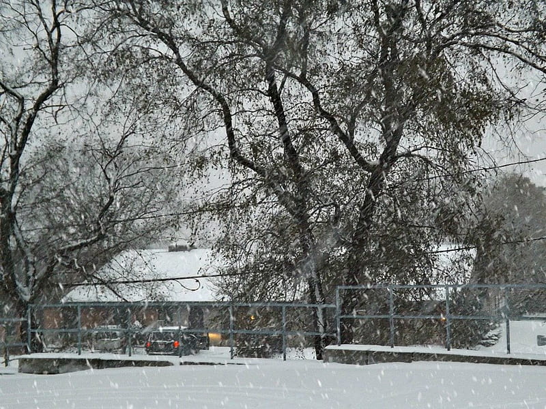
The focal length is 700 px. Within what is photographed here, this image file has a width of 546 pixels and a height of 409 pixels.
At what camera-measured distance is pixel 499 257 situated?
51.1 feet

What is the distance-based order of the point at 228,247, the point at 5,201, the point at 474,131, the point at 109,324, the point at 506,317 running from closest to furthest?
the point at 506,317 < the point at 474,131 < the point at 228,247 < the point at 5,201 < the point at 109,324

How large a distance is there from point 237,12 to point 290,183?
14.0ft

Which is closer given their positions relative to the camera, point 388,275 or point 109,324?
point 388,275

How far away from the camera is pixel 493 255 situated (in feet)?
50.1

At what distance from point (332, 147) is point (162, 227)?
7858 mm

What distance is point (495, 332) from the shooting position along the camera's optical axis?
29312 mm

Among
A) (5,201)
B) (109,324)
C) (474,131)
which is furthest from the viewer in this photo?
(109,324)

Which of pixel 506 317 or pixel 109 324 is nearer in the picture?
pixel 506 317

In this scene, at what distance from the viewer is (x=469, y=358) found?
10.9 meters

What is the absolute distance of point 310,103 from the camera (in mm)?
16891

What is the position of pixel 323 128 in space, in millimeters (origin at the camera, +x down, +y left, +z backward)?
(-1740, -1163, -15938)

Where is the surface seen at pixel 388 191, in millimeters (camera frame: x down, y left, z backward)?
(-300, -2591, -15703)

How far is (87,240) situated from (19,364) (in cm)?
912

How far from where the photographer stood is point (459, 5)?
48.9 feet

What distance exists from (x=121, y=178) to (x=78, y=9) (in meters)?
5.80

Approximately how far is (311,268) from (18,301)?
11689 millimetres

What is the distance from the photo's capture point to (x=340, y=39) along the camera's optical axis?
1631cm

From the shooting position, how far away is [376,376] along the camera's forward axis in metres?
10.6

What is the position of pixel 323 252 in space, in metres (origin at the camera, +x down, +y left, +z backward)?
(1.12, -1.17, -16.22)

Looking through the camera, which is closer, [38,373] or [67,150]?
[38,373]

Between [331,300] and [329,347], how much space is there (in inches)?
186

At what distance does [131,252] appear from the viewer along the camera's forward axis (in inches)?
1002
